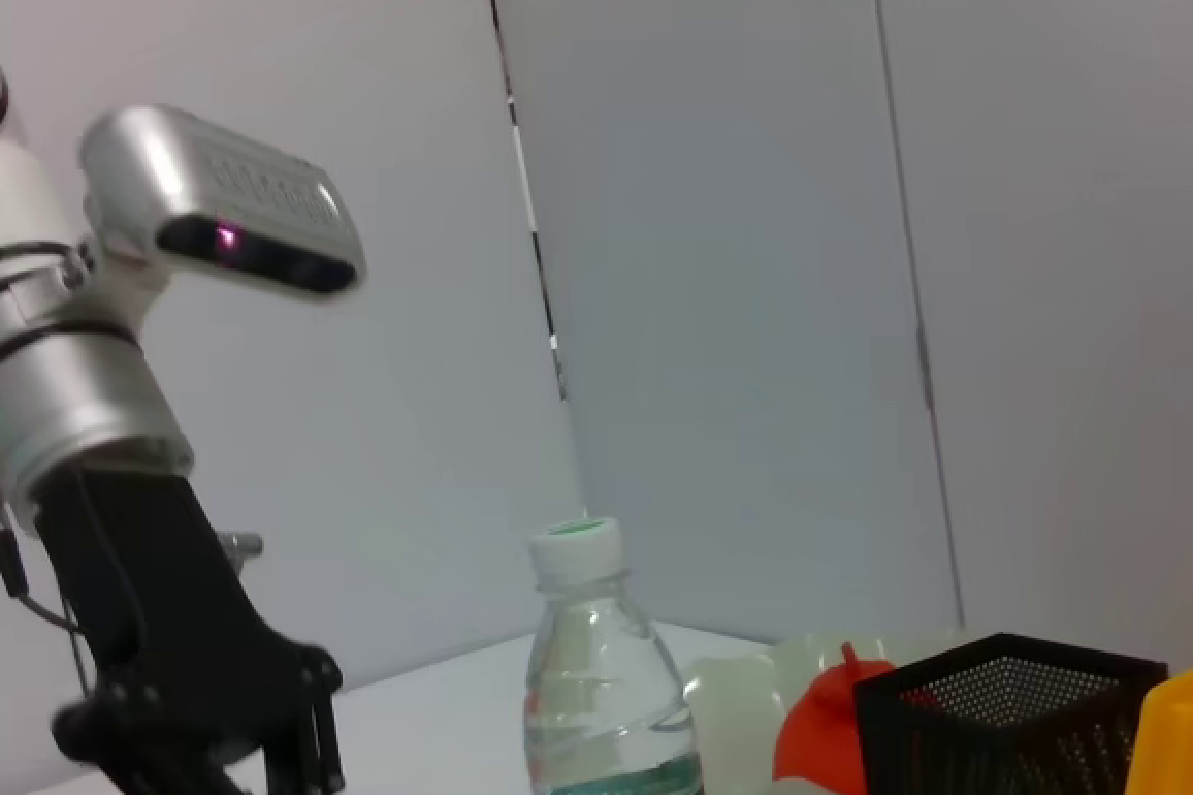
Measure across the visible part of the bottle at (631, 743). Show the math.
Real size ≈ 5.8 cm
Edges: (528, 761), (695, 733)
Size in the image = √((695 - 528)² + (761 - 733)²) = 169 px
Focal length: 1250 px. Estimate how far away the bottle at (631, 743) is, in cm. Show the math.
Depth = focal length × real size / size in the image = 1250 × 5.8 / 169 = 42.9 cm
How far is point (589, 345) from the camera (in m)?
0.995
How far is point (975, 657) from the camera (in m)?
0.450
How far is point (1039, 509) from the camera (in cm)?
65.7
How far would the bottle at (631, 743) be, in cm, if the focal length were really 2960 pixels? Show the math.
Depth = focal length × real size / size in the image = 2960 × 5.8 / 169 = 101.6 cm
